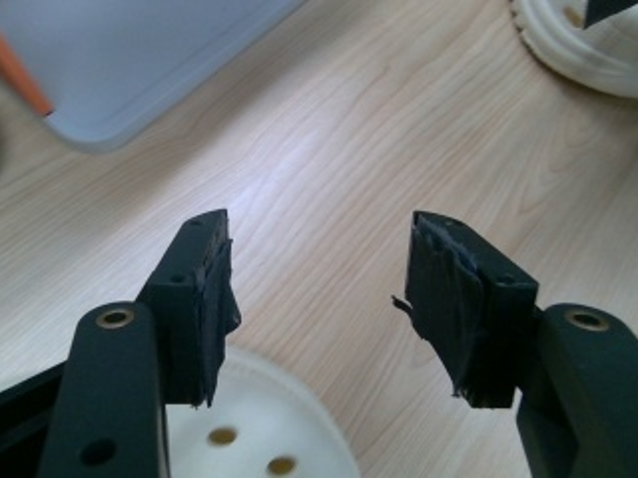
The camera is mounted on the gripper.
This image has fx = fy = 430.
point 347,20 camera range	305mm
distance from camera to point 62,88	218mm
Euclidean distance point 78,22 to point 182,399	248mm
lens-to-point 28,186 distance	204mm
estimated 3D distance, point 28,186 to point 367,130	195mm
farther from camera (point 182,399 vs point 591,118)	point 591,118
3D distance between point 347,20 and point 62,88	193mm
